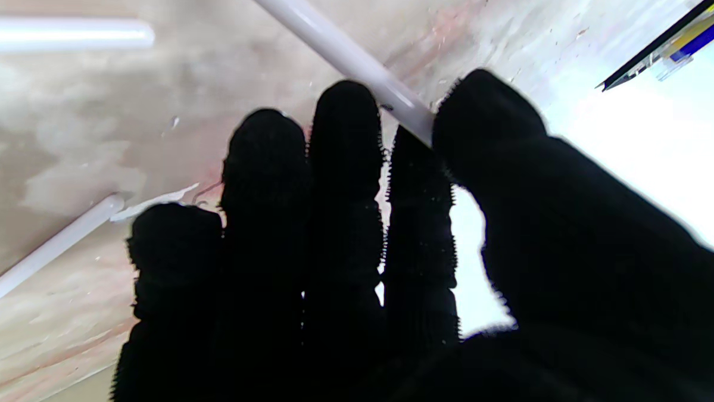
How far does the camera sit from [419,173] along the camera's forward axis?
0.352ft

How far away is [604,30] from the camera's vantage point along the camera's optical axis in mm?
352

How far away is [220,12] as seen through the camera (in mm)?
99

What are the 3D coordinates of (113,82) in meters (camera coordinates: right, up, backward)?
(-0.077, 0.038, -0.098)

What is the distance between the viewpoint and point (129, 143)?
123mm

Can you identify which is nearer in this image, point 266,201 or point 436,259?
point 266,201

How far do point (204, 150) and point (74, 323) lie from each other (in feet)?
0.679

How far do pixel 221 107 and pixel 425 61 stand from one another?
12.2cm

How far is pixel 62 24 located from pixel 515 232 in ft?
0.372

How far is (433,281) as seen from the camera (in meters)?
0.110

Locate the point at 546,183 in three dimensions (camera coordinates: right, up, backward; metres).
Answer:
(0.035, 0.003, -0.062)

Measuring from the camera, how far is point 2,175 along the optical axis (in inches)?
4.05

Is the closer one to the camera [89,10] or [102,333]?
[89,10]

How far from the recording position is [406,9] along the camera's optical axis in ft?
0.481

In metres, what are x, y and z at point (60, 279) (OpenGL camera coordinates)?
(-0.171, -0.045, -0.176)

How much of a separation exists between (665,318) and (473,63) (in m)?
0.218

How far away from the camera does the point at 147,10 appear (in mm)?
86

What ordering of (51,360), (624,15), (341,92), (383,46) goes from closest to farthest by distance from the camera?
(341,92), (383,46), (51,360), (624,15)

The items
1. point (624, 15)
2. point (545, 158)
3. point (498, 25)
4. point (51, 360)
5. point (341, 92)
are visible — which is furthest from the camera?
point (624, 15)

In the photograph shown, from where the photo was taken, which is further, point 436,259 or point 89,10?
point 436,259

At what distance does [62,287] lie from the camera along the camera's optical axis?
0.607ft

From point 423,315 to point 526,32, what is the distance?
229 mm

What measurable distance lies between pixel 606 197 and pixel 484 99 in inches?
1.27
